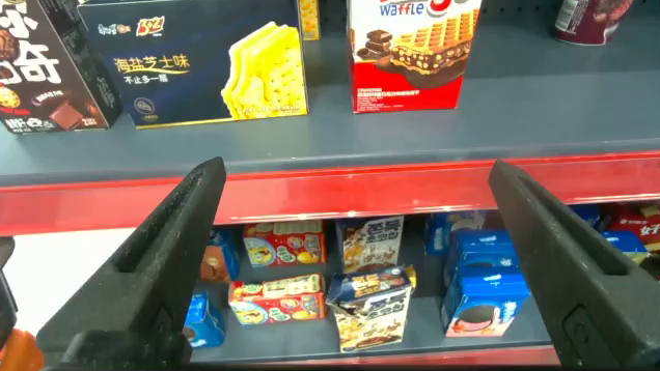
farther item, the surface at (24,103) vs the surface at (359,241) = The surface at (359,241)
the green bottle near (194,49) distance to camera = Green bottle not visible
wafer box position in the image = (409,56)
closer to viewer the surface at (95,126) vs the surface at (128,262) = The surface at (128,262)
